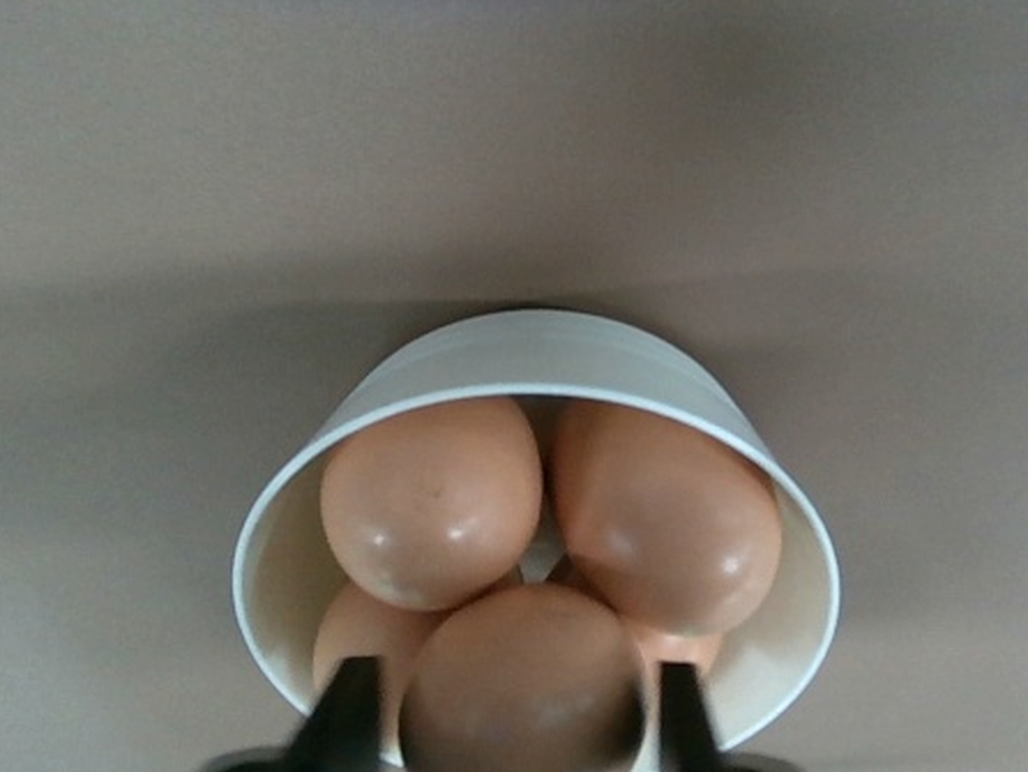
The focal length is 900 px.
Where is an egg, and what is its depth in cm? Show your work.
Location: (429, 494)
Opposite edges: (326, 535), (540, 482)
Size in the image = sqrt((540 - 326)**2 + (535 - 482)**2) = 220 px
Physical size ~ 4.0 cm
Depth = focal length * physical size / size in the image = 900 * 4.0 / 220 = 16.4 cm
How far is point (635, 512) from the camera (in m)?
0.16
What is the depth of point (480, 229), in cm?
18.4
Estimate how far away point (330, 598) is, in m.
0.20
